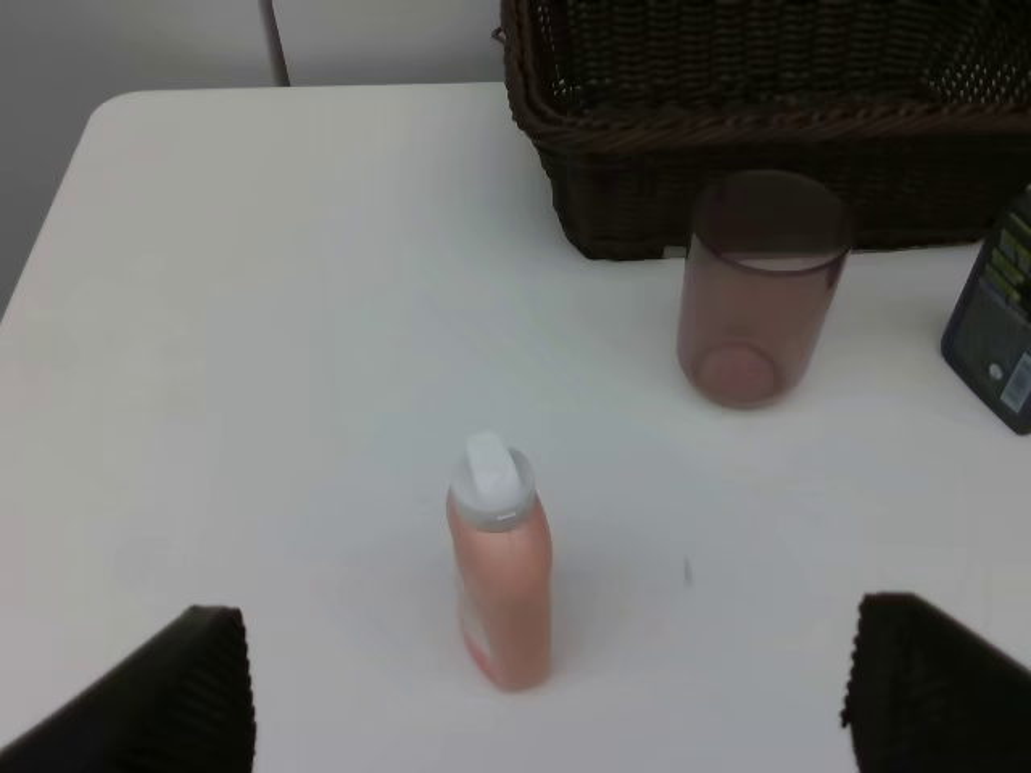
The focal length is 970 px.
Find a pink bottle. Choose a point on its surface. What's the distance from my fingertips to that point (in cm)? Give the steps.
Where the fingertips would meet: pixel (551, 630), depth ≈ 12.4 cm
Pink bottle: pixel (501, 582), depth ≈ 32.1 cm
Ahead = object depth - fingertip depth = 32.1 - 12.4 = 19.7 cm
Right of the fingertips ≈ -1.1 cm
Down from the fingertips ≈ 3.2 cm
Total distance = √(ahead² + right² + down²) = √(19.7² + (-1.1)² + 3.2²) = 20.0 cm
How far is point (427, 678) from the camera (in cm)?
38.7
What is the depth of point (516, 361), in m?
0.495
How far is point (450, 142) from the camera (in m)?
0.613
